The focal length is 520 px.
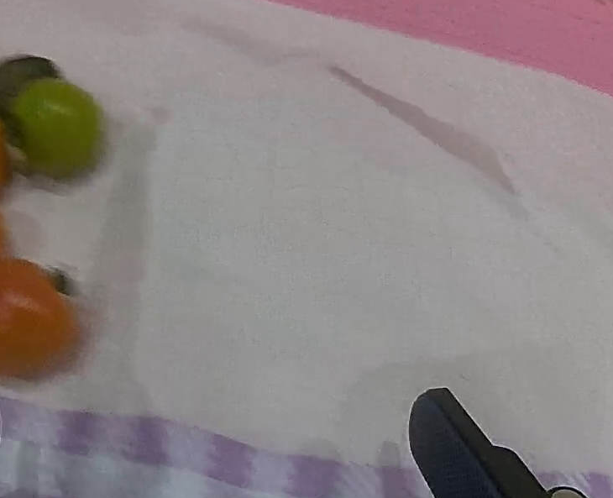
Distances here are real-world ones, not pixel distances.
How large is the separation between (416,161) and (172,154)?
10.3cm

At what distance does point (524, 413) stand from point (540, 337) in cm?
3.2

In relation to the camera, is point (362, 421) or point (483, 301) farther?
point (483, 301)

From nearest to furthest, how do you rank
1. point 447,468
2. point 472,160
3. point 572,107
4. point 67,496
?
point 447,468, point 67,496, point 472,160, point 572,107

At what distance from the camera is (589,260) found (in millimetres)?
210

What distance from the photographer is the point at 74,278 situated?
0.528 feet

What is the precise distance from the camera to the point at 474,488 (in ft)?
0.277

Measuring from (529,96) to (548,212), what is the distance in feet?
0.310

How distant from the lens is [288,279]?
176 mm

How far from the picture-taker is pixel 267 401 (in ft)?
0.496

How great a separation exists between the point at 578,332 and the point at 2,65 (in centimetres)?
26.7

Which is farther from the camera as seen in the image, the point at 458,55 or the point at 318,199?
the point at 458,55

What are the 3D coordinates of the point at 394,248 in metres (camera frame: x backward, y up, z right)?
(-0.192, 0.000, 0.033)

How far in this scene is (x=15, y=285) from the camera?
12.7cm

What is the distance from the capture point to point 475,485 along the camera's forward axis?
0.277ft

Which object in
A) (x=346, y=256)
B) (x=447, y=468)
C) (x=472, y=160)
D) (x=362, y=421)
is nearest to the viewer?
(x=447, y=468)

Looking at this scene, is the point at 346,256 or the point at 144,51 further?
the point at 144,51

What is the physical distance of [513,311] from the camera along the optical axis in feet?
0.614

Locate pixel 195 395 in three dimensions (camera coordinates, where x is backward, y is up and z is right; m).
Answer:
(-0.145, -0.043, -0.032)

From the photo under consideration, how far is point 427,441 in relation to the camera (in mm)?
106

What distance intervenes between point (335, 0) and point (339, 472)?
0.891 feet

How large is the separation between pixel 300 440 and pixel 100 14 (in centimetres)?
24.1

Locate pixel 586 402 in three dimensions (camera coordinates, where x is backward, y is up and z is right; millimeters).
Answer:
(-171, -57, 110)
